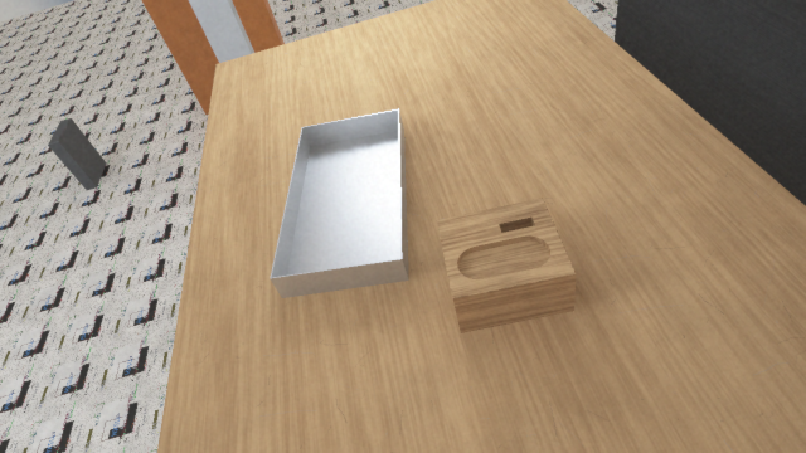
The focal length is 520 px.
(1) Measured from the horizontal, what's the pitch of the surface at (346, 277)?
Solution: 90 degrees.
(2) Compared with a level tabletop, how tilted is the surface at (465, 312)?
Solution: 90 degrees.
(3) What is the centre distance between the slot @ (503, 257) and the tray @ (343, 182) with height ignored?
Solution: 25 centimetres.
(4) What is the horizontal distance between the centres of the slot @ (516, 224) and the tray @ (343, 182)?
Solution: 24 centimetres.
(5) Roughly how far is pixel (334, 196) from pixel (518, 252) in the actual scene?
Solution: 28 centimetres.
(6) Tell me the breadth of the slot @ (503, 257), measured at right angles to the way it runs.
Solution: 4 centimetres.
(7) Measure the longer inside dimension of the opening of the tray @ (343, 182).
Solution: 28 centimetres.
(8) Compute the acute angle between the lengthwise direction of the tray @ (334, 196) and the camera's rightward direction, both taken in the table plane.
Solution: 89 degrees.
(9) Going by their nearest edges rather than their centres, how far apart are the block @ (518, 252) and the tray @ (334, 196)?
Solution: 4 centimetres.
